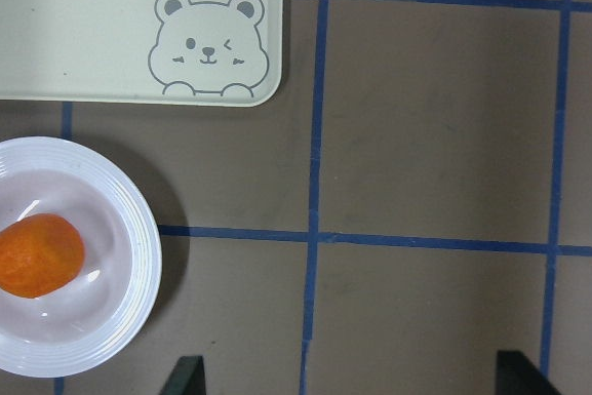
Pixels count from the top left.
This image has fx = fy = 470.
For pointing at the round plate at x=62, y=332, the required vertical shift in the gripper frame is down.
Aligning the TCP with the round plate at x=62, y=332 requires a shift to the left.
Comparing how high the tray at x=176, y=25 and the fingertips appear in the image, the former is higher.
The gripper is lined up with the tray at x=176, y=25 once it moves 14.5cm to the left and 19.2cm up.
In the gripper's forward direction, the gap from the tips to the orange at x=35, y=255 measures 24.5cm.
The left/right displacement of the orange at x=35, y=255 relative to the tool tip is 25.0cm to the left.
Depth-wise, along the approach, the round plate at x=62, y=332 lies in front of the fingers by 29.2cm.
